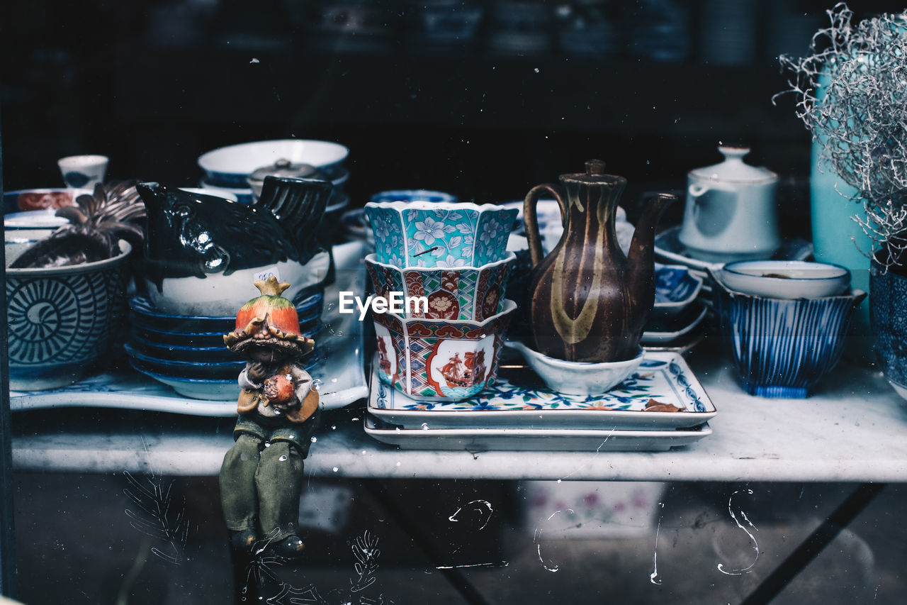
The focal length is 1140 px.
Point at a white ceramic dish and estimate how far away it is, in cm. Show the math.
Location: (203, 397)
Opposite edges: (10, 408), (361, 332)
Apparent size = √((361 − 10)² + (408 − 332)²) = 359 px
True size ≈ 29.1 cm
Distance = focal length × true size / apparent size = 1140 × 29.1 / 359 = 92.4 cm
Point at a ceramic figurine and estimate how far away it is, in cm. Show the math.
Location: (269, 423)
Opposite edges: (272, 552), (275, 279)
Apparent size = √((275 − 272)² + (552 − 279)²) = 273 px
True size ≈ 19.6 cm
Distance = focal length × true size / apparent size = 1140 × 19.6 / 273 = 81.8 cm
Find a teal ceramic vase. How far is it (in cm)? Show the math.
Location: (842, 242)
Opposite edges: (820, 78), (866, 362)
Apparent size = √((866 − 820)² + (362 − 78)²) = 288 px
True size ≈ 24.8 cm
Distance = focal length × true size / apparent size = 1140 × 24.8 / 288 = 98.2 cm
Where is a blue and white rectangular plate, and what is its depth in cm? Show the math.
Location: (553, 406)
Opposite edges: (368, 408), (706, 395)
Apparent size = √((706 − 368)² + (408 − 395)²) = 338 px
True size ≈ 26.7 cm
Distance = focal length × true size / apparent size = 1140 × 26.7 / 338 = 90.1 cm
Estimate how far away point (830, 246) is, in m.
0.999
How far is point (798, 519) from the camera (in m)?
0.931
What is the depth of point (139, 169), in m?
0.958
